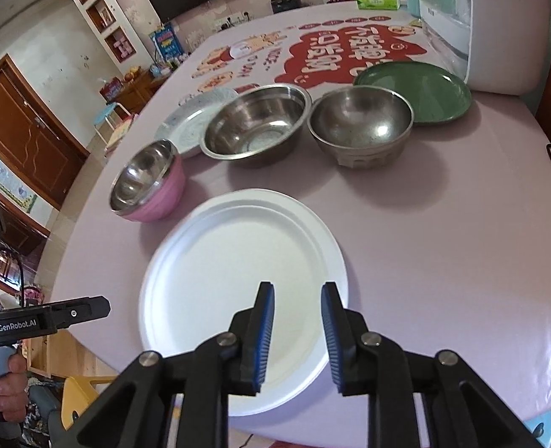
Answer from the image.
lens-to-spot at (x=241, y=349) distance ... 8 cm
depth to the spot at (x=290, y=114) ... 33 cm
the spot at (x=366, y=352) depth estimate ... 7 cm
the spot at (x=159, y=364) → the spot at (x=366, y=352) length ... 6 cm
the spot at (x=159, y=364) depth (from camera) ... 6 cm
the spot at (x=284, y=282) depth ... 23 cm
